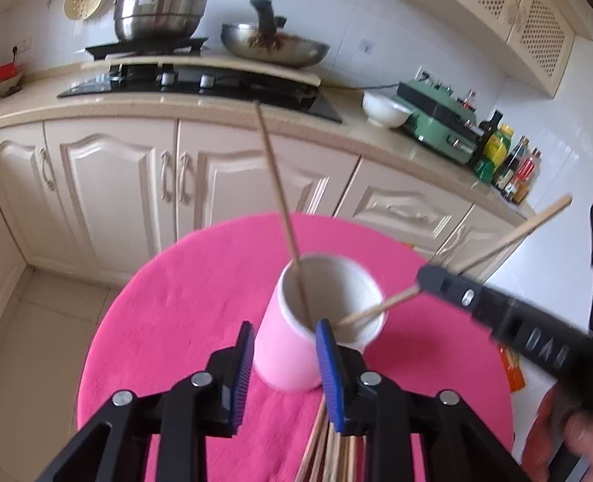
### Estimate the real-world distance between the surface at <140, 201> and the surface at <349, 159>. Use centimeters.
Somewhere around 53.5 cm.

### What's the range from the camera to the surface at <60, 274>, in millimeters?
Estimated at 803 mm.

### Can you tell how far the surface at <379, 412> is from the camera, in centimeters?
6.0 cm or so.

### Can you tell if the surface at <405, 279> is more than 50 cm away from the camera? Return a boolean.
false

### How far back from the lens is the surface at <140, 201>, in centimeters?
Close to 60.8 cm.

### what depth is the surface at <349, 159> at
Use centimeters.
It's 56.8 cm away.

